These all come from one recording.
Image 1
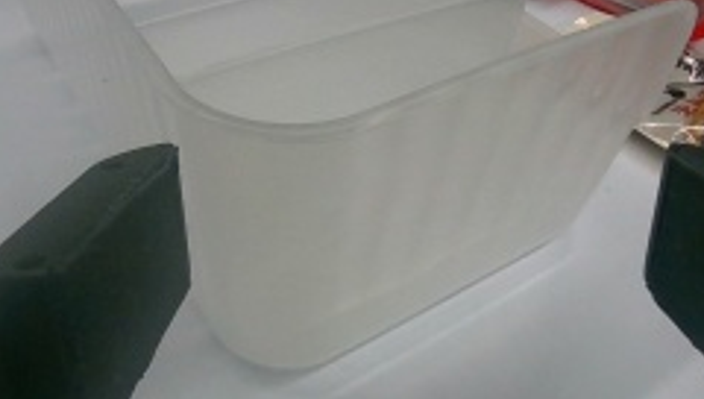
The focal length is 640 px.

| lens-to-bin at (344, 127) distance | 10.0 centimetres |
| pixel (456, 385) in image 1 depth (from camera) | 17.1 centimetres |
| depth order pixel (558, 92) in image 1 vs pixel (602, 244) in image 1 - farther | pixel (602, 244) in image 1 |
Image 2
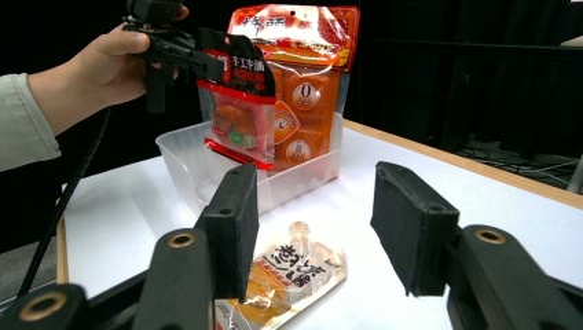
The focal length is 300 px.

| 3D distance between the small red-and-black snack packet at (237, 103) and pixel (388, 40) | 114.4 centimetres |
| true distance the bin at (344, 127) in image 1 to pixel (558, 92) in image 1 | 5.9 centimetres |
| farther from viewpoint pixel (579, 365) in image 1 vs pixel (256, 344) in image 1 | pixel (579, 365) in image 1 |
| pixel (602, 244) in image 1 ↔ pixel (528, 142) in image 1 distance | 8.7 centimetres |
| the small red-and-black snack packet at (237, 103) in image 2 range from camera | 34.0 centimetres |
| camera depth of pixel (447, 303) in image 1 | 19.1 centimetres |
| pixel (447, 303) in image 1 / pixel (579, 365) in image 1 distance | 4.1 centimetres |
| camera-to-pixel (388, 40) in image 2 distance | 127.2 centimetres |
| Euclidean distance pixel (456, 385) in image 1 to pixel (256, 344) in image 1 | 5.6 centimetres |
